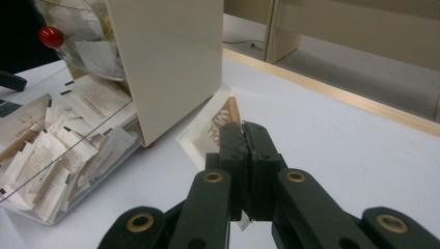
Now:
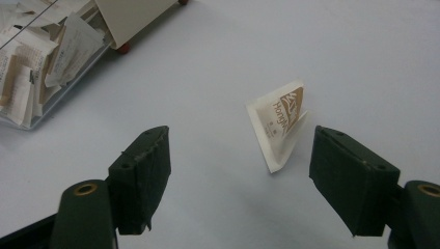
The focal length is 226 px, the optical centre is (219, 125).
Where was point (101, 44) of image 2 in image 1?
[132, 143]
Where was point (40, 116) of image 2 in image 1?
[65, 212]
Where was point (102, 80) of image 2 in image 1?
[126, 175]
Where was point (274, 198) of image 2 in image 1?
out of view
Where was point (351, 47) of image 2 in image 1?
[356, 174]
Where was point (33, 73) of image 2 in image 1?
[71, 175]
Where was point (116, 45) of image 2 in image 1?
[145, 143]
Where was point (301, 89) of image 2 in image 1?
hidden
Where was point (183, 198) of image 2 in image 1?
out of view
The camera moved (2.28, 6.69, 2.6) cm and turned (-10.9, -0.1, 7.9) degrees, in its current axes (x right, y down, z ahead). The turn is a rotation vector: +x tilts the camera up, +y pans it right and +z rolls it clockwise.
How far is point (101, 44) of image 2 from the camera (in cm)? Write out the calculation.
In image 1: (132, 143)
Lens distortion: small
With the camera's turn undone = (132, 143) rotated by (10.9, 0.1, -7.9) degrees = (133, 112)
Parallax in y = 112 − 44 = 68 px
Pixels from centre = 112 − 125 = -13 px
Depth = (focal length × move down − pixels from centre × move ahead) ÷ parallax = (226 × 6.69 − (-13) × 2.6) ÷ 68 = (1511.94 − (-33.8)) ÷ 68 = 1545.74 ÷ 68 = 22.7 cm
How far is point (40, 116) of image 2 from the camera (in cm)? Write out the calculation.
In image 1: (65, 212)
Lens distortion: small
With the camera's turn undone = (65, 212) rotated by (10.9, 0.1, -7.9) degrees = (84, 184)
Parallax in y = 184 − 116 = 68 px
Pixels from centre = 184 − 125 = 59 px
Depth = (focal length × move down − pixels from centre × move ahead) ÷ parallax = (226 × 6.69 − 59 × 2.6) ÷ 68 = (1511.94 − 153.4) ÷ 68 = 1358.54 ÷ 68 = 20.0 cm
